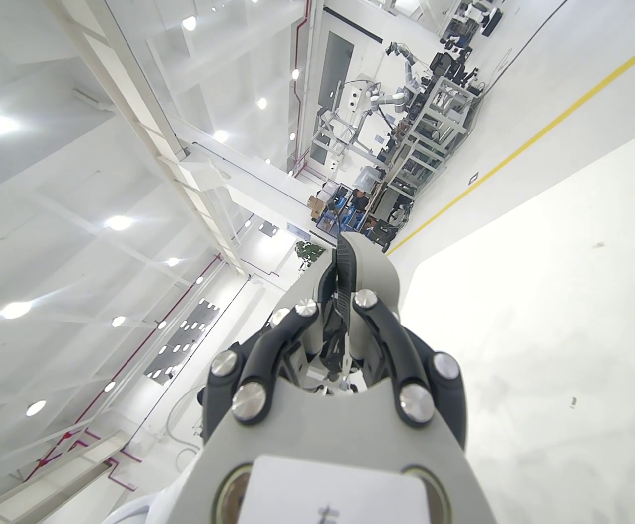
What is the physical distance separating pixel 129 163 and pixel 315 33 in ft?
14.59

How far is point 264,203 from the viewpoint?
4225 mm

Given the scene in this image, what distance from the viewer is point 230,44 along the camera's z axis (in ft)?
11.17

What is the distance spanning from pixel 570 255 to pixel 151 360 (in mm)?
7930

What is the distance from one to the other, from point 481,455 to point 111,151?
4.64 metres

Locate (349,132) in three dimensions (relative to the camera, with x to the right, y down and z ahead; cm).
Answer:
(27.2, -237.4, 465.8)

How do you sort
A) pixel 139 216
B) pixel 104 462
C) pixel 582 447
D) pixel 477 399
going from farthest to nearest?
pixel 104 462 > pixel 139 216 > pixel 477 399 > pixel 582 447

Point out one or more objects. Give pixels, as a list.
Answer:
- tie (337, 218)

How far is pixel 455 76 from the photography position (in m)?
4.06

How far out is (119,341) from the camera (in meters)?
4.95

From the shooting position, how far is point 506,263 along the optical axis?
431 millimetres

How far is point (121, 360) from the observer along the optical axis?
207.92 inches

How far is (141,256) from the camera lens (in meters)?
4.25

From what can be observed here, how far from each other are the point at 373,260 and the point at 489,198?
90.79 inches

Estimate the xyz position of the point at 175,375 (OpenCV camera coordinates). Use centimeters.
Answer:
(-410.9, 331.9, 564.0)

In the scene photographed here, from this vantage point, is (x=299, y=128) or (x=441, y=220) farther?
(x=299, y=128)

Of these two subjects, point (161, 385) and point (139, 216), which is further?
point (161, 385)

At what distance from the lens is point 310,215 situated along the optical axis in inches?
172.69
